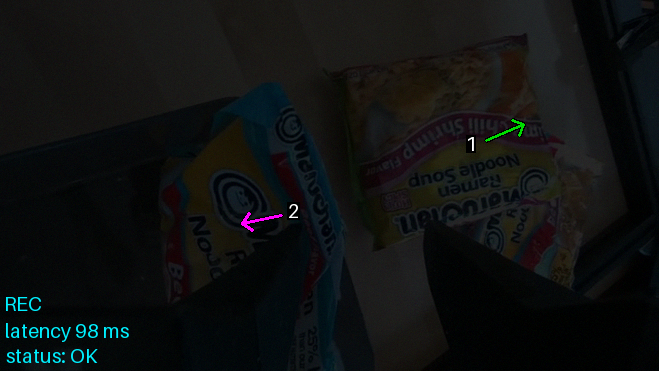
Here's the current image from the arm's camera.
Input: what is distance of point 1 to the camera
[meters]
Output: 0.200 m
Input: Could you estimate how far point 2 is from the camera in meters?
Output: 0.109 m
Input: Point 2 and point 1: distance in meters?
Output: 0.178 m
